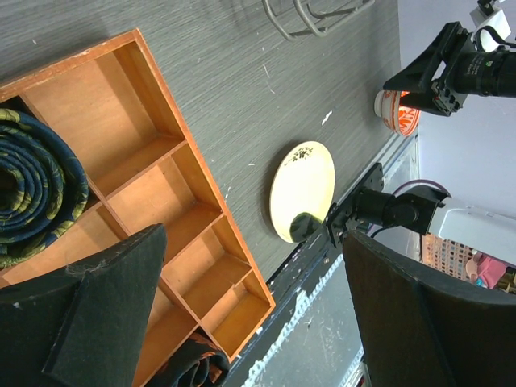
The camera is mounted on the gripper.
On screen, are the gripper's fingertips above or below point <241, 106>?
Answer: below
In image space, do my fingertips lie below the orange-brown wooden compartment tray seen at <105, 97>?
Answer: yes
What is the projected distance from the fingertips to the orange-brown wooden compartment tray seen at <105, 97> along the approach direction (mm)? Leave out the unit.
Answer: 141
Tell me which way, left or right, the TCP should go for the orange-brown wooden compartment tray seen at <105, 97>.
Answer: left
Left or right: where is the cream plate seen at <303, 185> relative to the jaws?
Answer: right
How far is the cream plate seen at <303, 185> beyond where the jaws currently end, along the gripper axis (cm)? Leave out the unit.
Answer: 23.3
